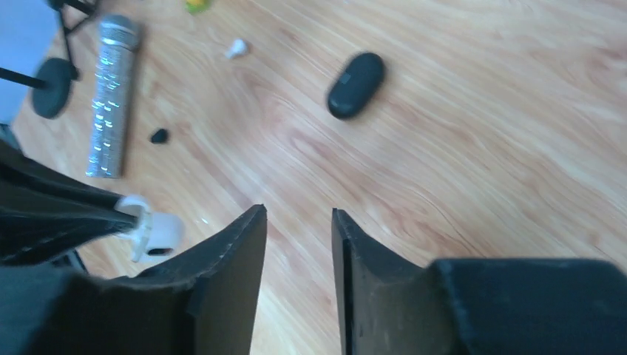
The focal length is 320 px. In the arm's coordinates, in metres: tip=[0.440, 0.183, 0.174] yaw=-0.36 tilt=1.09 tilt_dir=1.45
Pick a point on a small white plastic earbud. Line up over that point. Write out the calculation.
Small white plastic earbud: at (238, 49)
Where the gripper would land: (376, 220)
Gap right in the picture ≈ -0.149 m
Gap up in the picture ≈ 0.198 m
Picture right, in the arm's axes = (cos(yaw), sin(yaw)) = (cos(-0.36), sin(-0.36)) = (0.936, -0.352)
Picture up, in the arm's axes = (-sin(yaw), cos(yaw)) = (0.352, 0.936)
Move = gap right * picture right + gap up * picture up = -0.149 * (0.936, -0.352) + 0.198 * (0.352, 0.936) = (-0.070, 0.238) m
Target = tip + move = (0.440, 0.183) + (-0.070, 0.238) = (0.370, 0.421) m
Length of the move = sqrt((-0.070)^2 + 0.238^2) = 0.248 m
Lined up to begin with (within 0.02 m)? 0.248 >= 0.02, so no
